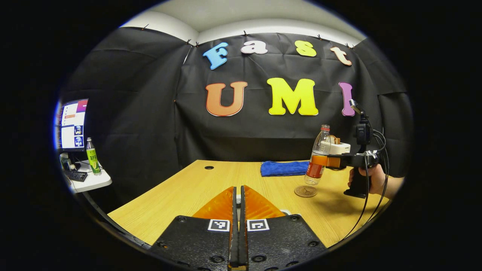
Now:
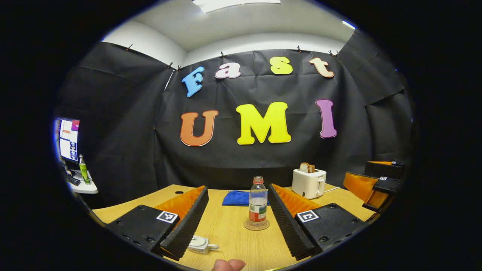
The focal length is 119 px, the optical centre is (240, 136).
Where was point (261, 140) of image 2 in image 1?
[292, 112]
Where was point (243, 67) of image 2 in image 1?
[269, 45]
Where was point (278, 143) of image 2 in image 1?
[307, 116]
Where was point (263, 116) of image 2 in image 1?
[293, 89]
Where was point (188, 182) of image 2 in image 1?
[213, 155]
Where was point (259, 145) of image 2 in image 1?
[289, 116]
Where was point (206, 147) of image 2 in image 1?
[235, 117]
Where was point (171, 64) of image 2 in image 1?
[188, 41]
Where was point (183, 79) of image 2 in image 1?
[205, 54]
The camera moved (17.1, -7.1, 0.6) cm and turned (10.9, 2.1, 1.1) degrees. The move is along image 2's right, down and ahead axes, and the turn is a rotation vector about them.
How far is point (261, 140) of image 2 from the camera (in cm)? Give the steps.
Match in image 1: (292, 112)
Lens distortion: too large to triangulate
Depth ~ 71.4 cm
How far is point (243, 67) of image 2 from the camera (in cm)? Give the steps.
Match in image 1: (269, 45)
Lens distortion: too large to triangulate
Depth ~ 83.7 cm
